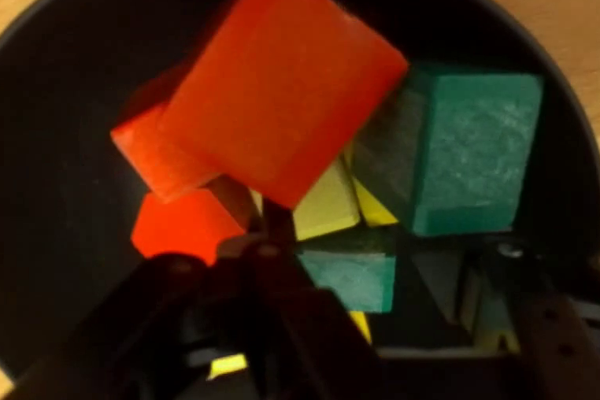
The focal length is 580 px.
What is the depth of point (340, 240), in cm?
17.1
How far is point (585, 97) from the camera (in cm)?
19.1
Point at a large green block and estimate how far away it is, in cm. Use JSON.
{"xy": [442, 143], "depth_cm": 12.6}
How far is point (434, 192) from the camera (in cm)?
13.0
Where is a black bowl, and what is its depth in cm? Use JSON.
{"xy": [40, 194], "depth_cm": 19.0}
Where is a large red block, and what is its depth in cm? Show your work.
Position in the image: (292, 75)
Edges: (217, 169), (340, 8)
Apparent size = √((340 - 217)² + (169 - 8)²) = 203 px
True size ≈ 4.4 cm
Distance = focal length × true size / apparent size = 580 × 4.4 / 203 = 12.6 cm
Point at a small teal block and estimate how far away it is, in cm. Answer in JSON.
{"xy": [348, 257], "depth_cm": 16.6}
